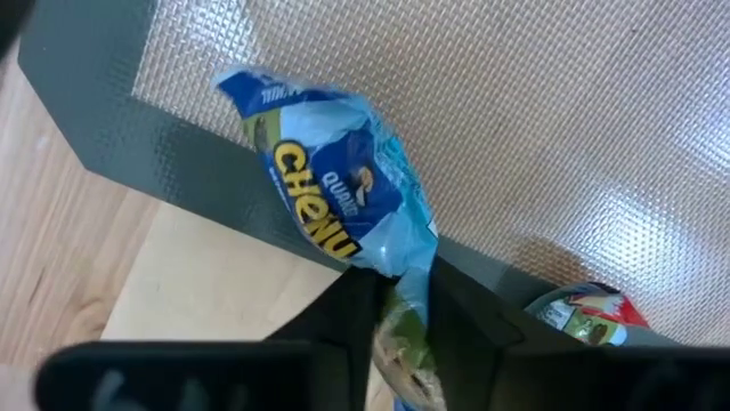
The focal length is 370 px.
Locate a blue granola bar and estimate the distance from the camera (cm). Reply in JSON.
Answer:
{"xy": [342, 200], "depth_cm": 8.5}

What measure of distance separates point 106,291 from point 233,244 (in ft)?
0.168

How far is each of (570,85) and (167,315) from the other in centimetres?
15.8

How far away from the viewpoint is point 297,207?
0.087 metres

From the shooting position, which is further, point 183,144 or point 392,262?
point 183,144

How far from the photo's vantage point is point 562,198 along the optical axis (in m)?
0.125

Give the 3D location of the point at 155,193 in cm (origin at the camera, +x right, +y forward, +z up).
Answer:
(-6.8, 11.7, 0.5)

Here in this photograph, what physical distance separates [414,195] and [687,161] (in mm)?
102

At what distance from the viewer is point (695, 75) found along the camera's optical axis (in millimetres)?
111

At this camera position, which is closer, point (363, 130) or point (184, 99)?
point (363, 130)

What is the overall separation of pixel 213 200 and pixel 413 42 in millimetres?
78

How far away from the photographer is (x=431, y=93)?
10.9 centimetres

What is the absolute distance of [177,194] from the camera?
11.8cm

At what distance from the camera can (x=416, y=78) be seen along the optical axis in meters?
0.107

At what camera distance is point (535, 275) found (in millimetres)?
134

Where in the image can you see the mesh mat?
(548, 126)

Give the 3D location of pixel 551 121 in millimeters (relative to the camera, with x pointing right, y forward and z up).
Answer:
(57, 114, 27)

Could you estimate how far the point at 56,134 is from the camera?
0.356ft

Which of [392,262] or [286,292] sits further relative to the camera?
[286,292]
